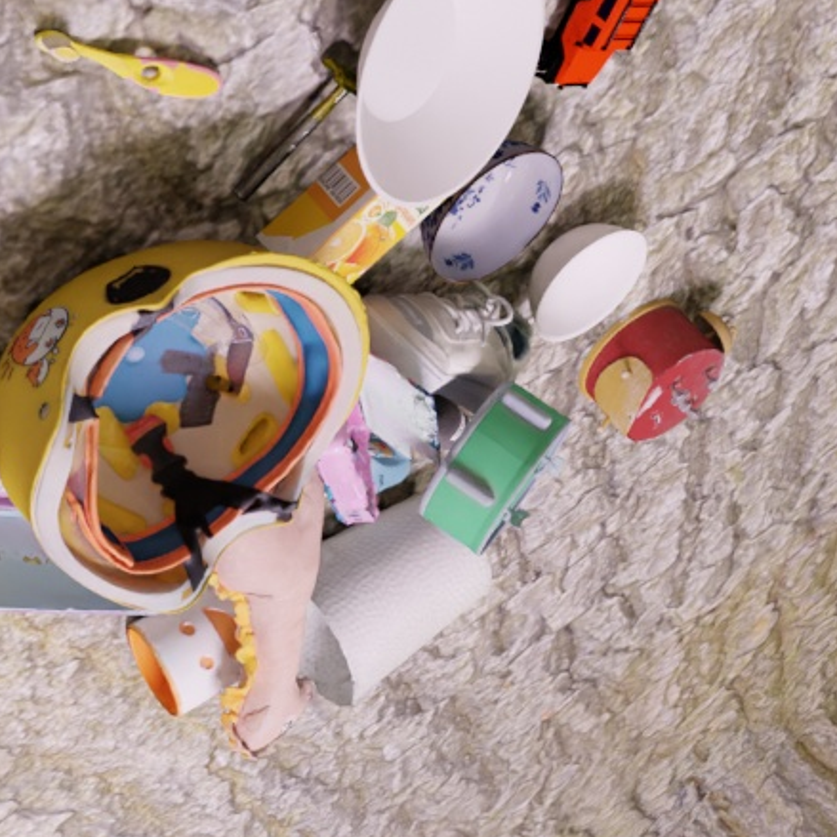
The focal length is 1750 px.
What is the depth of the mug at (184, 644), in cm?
140.6
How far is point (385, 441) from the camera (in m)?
1.208
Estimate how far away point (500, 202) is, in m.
1.189
